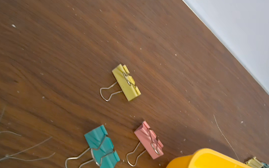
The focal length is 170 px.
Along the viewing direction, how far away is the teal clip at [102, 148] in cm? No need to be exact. 21 centimeters or so.
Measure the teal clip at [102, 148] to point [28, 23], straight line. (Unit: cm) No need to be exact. The distance is about 18 centimeters.
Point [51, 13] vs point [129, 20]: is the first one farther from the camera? no
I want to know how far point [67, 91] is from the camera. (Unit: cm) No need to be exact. Roughly 23 centimeters from the viewpoint.
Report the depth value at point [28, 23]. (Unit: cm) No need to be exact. Roughly 23 centimeters.
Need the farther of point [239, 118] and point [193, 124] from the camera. Looks like point [239, 118].
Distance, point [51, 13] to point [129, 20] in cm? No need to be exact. It's about 13 centimeters.
